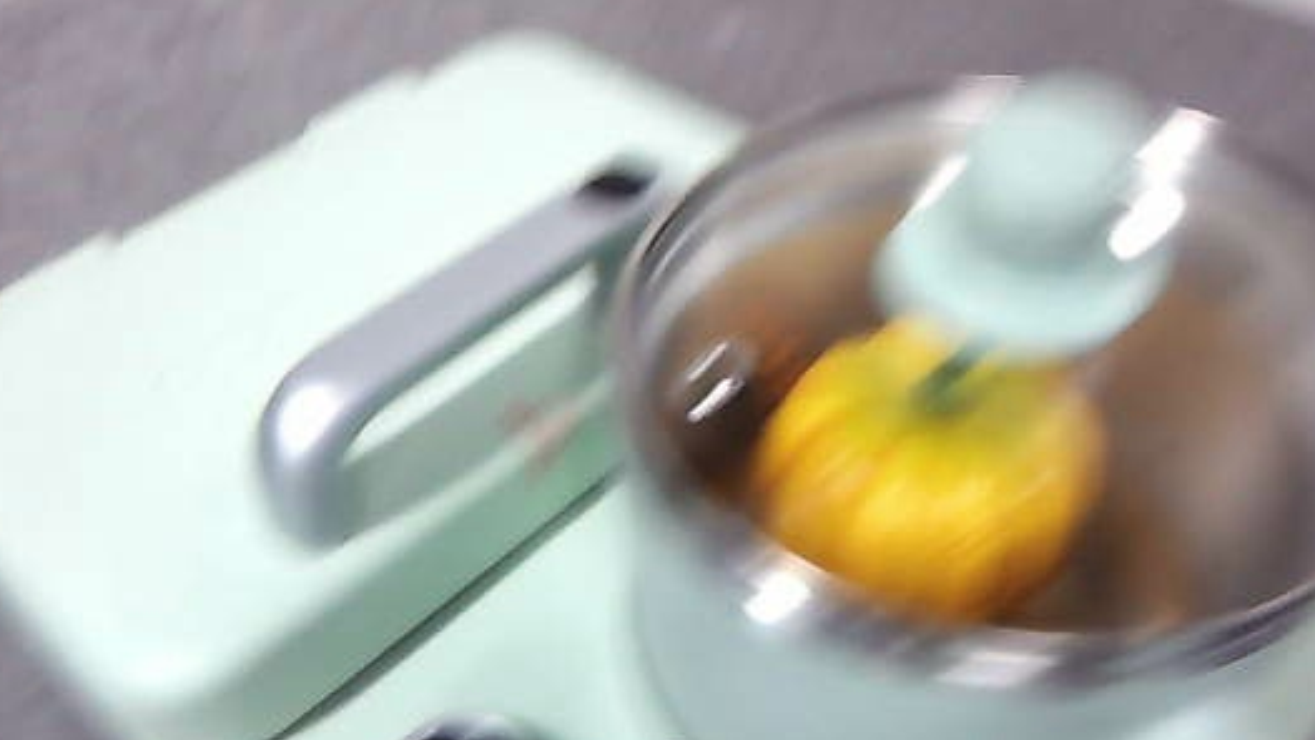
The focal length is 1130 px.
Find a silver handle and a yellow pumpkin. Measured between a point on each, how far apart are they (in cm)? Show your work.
Silver handle: at (335, 392), depth ≈ 25.8 cm
Yellow pumpkin: at (942, 495), depth ≈ 25.9 cm
Gap in the image plane ≈ 14.1 cm
Depth gap = 25.9 - 25.8 = 0.1 cm
Straight-line distance = √(gap in the image plane² + depth gap²) = √(14.1² + 0.1²) = 14.1 cm
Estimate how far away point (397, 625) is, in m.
0.292
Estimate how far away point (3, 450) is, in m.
0.305
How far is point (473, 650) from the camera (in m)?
0.297
